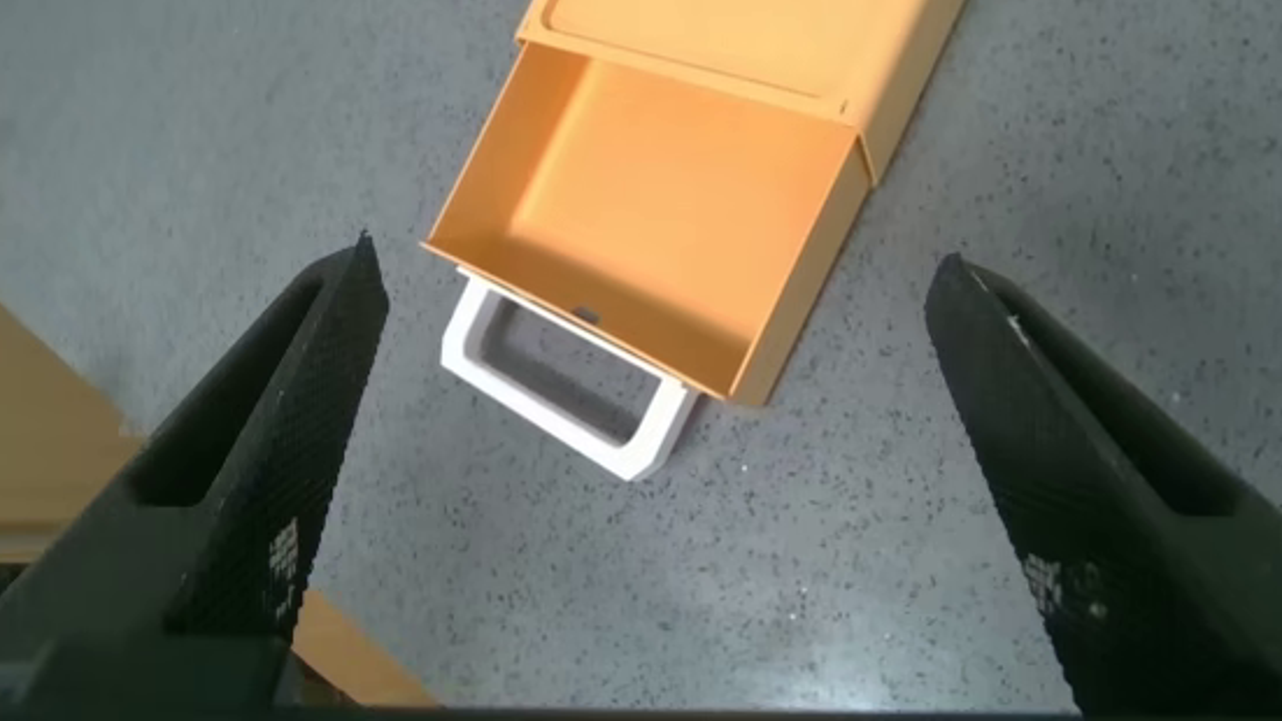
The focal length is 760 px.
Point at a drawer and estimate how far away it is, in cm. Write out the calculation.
Location: (650, 210)
Opposite edges: (518, 39), (863, 201)
Size in pixels = √((863 - 518)² + (201 - 39)²) = 381 px
Real size ≈ 20.4 cm
Depth = focal length · real size / size in pixels = 760 · 20.4 / 381 = 40.7 cm
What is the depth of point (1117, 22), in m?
0.35
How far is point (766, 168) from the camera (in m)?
0.40
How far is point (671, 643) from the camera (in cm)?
37.4
